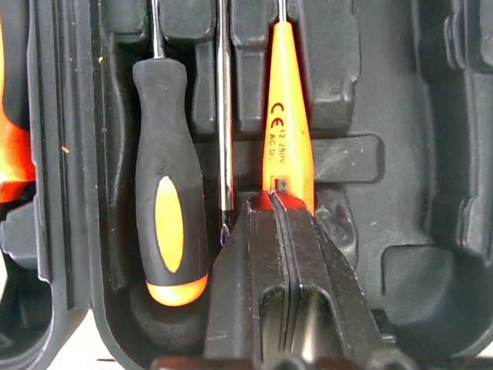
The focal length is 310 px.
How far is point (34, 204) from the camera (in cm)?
9.5
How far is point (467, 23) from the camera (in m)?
0.102
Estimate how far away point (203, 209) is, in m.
0.109
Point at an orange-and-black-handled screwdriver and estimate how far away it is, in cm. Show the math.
Position in the image: (168, 176)
Edge pixels: (138, 155), (195, 151)
Span in the image = √((195 − 138)² + (155 − 151)²) = 57 px
Physical span ≈ 1.9 cm
Distance from the camera = focal length × physical span ÷ span in the image = 310 × 1.9 ÷ 57 = 10.3 cm
